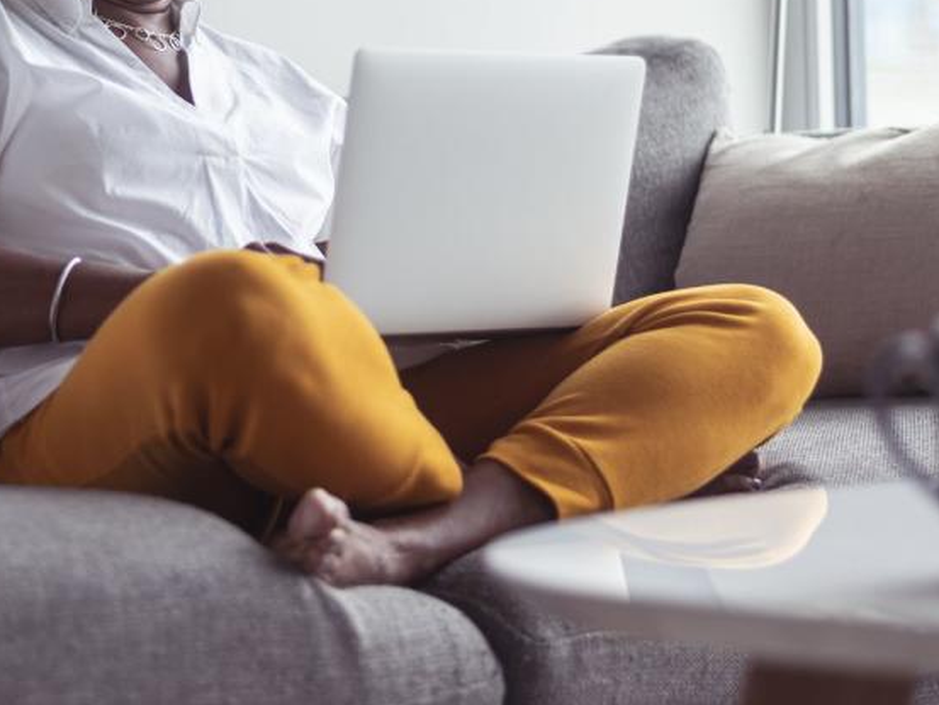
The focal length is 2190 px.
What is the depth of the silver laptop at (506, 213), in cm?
181.8
